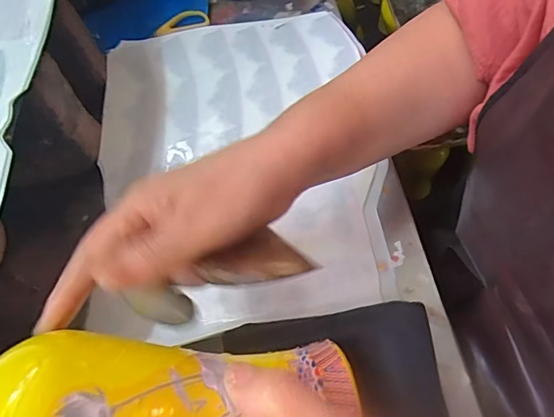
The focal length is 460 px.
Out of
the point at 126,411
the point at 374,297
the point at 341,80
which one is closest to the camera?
the point at 126,411

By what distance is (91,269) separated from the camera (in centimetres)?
24.5

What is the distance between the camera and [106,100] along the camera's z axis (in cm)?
49.4

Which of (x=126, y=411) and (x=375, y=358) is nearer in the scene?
(x=126, y=411)

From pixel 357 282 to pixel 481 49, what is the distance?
0.197 metres

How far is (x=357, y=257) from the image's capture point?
0.377m

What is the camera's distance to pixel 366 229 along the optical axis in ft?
1.273

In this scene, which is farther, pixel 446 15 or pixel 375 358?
pixel 446 15

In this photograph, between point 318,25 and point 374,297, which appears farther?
point 318,25

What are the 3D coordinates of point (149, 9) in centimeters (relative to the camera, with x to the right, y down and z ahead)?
(-17.1, -26.9, 62.1)

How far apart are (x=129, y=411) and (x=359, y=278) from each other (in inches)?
8.28

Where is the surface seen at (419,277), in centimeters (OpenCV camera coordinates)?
(11.3, 5.3, 35.9)

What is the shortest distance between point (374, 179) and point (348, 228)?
4.9 centimetres

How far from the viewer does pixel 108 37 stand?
57.4cm

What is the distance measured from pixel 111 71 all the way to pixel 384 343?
40.8 centimetres

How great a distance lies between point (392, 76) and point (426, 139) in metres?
0.077

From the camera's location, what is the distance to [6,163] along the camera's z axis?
31.9 centimetres

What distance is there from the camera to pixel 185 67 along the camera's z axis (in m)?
0.522

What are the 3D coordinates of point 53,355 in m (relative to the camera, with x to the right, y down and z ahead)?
(-0.095, 0.062, 0.219)

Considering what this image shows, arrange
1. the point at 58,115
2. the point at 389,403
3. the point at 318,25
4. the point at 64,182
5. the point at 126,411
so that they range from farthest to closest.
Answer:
the point at 318,25 > the point at 64,182 > the point at 58,115 > the point at 389,403 > the point at 126,411

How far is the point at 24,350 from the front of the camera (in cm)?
22.3

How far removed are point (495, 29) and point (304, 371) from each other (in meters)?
0.241

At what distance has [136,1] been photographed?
2.045ft
